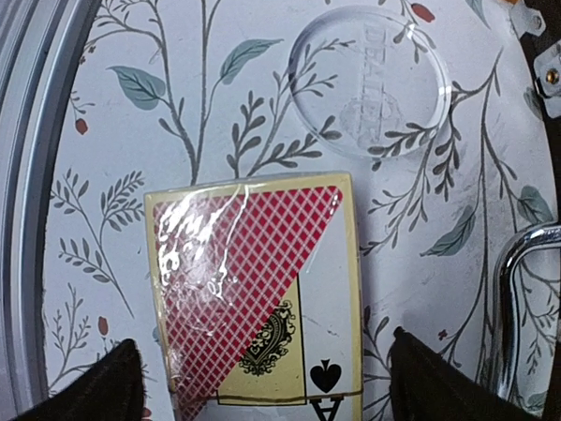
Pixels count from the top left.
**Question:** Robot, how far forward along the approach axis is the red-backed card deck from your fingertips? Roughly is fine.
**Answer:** About 1 cm

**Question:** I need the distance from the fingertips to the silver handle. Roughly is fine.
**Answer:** About 10 cm

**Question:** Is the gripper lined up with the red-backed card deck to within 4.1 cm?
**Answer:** Yes

